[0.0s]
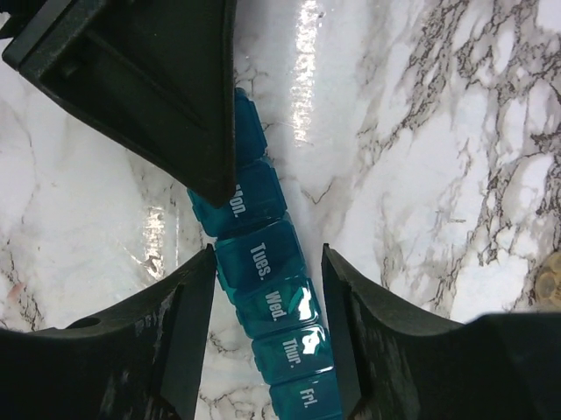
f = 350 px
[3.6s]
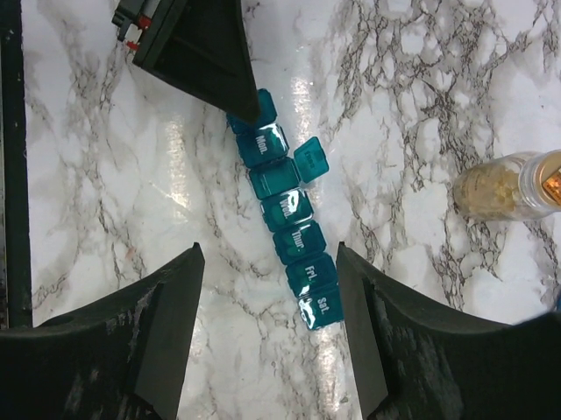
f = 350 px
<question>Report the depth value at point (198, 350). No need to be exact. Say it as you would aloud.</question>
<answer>Thirty centimetres.</answer>
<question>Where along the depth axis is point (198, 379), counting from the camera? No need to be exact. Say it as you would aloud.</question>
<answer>Thirty centimetres.</answer>
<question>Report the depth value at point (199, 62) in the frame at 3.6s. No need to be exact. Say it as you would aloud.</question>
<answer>Twenty centimetres.</answer>
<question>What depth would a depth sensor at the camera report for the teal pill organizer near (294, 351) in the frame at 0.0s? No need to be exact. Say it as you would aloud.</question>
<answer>Seventeen centimetres.</answer>
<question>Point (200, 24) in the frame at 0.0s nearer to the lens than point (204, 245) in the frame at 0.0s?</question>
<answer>Yes.</answer>
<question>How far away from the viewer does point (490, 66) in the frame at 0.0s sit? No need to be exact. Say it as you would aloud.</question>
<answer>Seventeen centimetres.</answer>
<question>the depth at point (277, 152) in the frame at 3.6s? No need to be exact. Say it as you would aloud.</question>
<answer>Twenty-eight centimetres.</answer>
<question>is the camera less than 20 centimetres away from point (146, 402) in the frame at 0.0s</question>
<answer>Yes.</answer>
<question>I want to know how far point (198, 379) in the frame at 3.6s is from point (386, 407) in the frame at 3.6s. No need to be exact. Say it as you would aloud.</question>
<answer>Twenty-six centimetres.</answer>
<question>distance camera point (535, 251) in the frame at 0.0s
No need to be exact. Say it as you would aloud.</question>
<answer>Twenty centimetres.</answer>
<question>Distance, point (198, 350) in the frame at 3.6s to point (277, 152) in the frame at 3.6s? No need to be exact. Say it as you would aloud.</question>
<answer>Nineteen centimetres.</answer>
